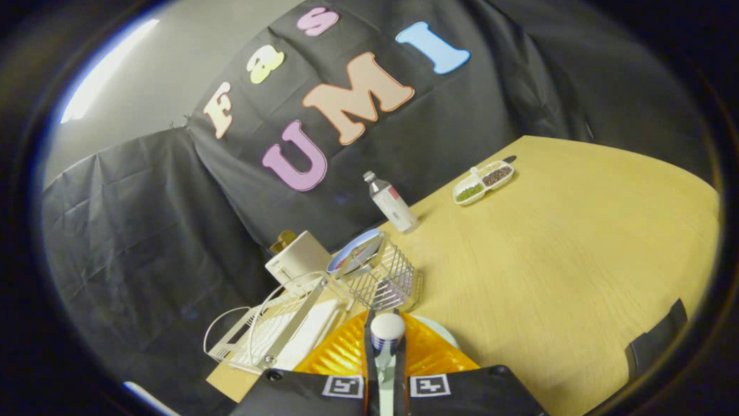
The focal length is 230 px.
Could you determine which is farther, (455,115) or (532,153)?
(455,115)

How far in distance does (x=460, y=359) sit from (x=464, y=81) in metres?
0.847

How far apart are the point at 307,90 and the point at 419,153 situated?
574 millimetres

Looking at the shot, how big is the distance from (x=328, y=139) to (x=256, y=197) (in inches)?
20.48

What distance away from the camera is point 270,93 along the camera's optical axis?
0.905 metres

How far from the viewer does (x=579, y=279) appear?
128 mm

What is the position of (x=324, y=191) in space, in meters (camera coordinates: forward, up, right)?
(1.000, 0.084, -0.195)

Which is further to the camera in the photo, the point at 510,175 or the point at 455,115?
the point at 455,115

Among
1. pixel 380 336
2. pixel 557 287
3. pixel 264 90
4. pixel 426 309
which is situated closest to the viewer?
pixel 380 336

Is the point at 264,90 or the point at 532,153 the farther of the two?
the point at 264,90

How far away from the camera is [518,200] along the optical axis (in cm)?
32.7

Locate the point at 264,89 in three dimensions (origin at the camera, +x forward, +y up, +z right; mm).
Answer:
(907, 670, -525)

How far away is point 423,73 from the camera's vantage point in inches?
26.89

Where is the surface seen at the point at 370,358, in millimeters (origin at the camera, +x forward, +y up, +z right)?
(81, -75, -1)

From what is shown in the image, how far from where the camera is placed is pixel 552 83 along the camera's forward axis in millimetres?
472

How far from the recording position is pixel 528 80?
52.0cm

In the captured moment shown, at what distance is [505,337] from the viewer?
139 millimetres

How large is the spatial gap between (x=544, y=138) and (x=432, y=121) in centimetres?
39.1

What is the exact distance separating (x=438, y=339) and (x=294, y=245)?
641mm

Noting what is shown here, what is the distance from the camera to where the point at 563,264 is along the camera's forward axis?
0.519 ft

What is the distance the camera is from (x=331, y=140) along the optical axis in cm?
90.2

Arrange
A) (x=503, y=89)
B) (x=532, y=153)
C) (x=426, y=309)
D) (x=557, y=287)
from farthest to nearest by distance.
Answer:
1. (x=503, y=89)
2. (x=532, y=153)
3. (x=426, y=309)
4. (x=557, y=287)

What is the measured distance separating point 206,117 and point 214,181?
0.472 meters
